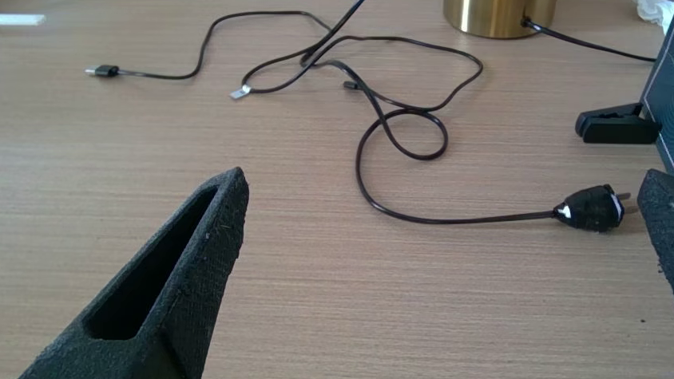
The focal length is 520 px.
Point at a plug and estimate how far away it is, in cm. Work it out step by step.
Position in the image: (591, 210)
Edges: (555, 208), (625, 208)
Size in pixels = 625 - 555 = 70 px
True size ~ 4.8 cm
Depth = focal length * true size / size in pixels = 520 * 4.8 / 70 = 35.7 cm
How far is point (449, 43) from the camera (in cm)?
52.7
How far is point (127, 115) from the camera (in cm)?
45.5
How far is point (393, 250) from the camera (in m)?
0.347
